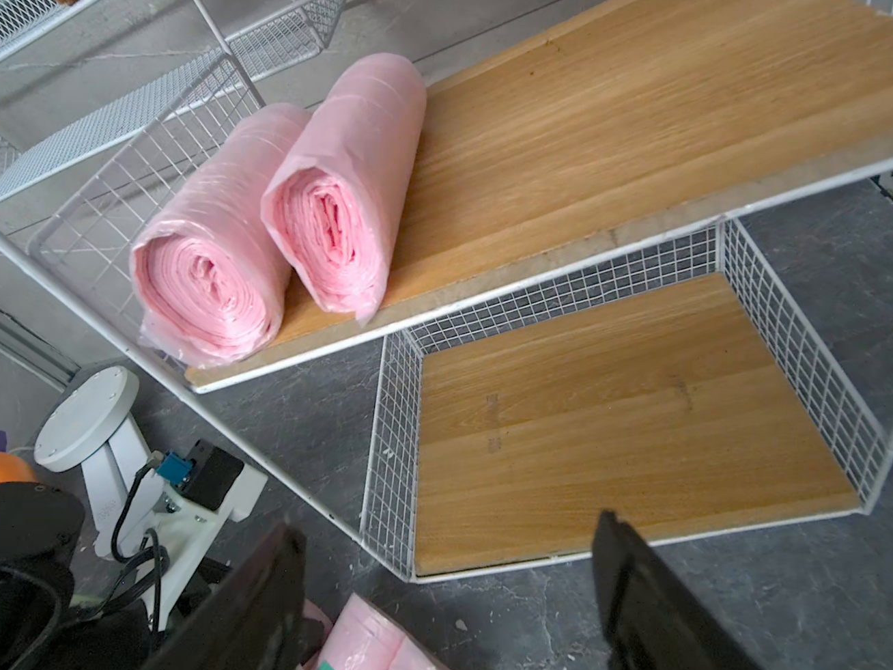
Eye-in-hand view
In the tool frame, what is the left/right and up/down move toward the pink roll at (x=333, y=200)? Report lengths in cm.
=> left 4.4 centimeters, up 4.0 centimeters
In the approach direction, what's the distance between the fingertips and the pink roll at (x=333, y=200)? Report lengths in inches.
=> approximately 3.6 inches
